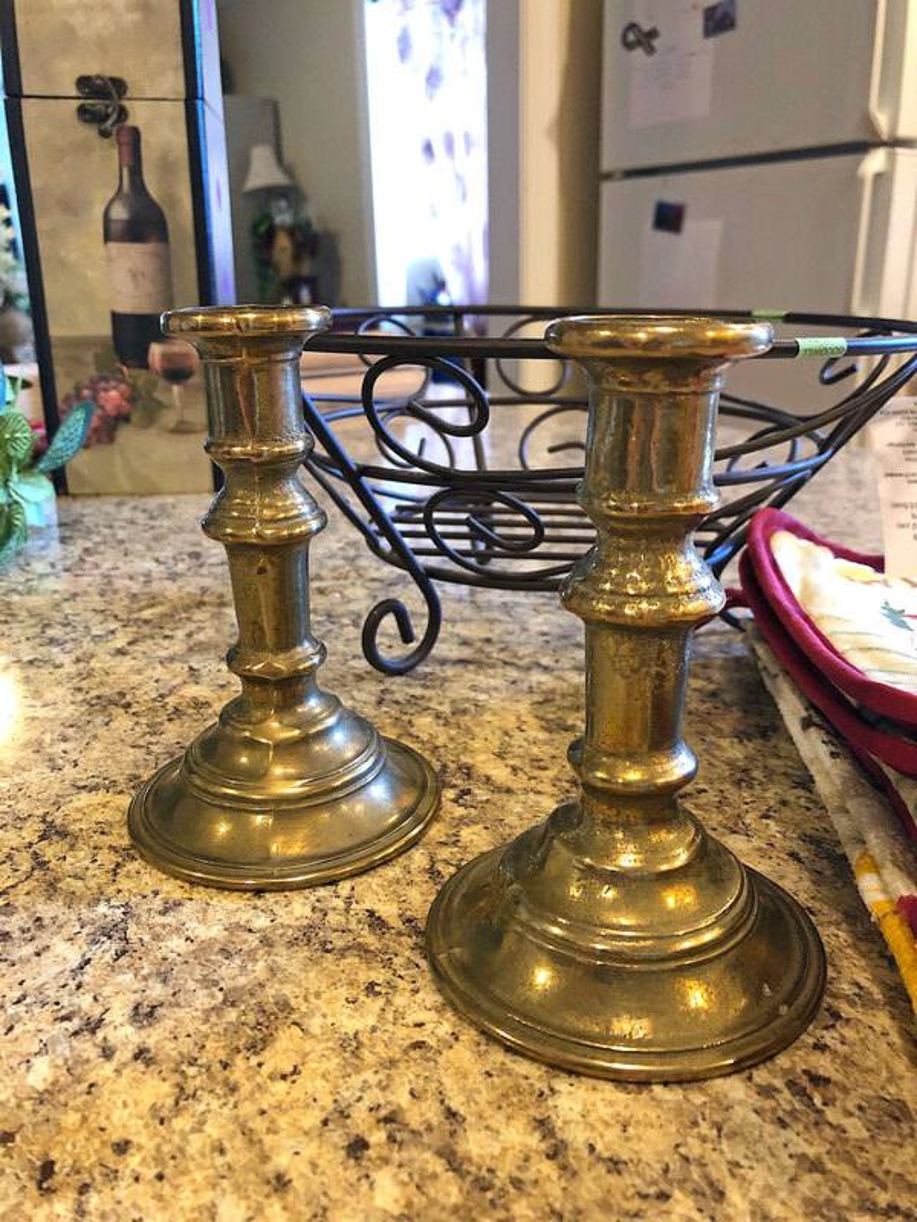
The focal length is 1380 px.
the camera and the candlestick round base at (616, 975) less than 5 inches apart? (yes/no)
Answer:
no
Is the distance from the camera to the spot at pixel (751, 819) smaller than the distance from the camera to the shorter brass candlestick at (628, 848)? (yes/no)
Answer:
no
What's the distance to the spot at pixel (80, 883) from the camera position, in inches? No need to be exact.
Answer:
approx. 14 inches
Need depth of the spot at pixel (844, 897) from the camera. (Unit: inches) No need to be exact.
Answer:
approx. 14 inches
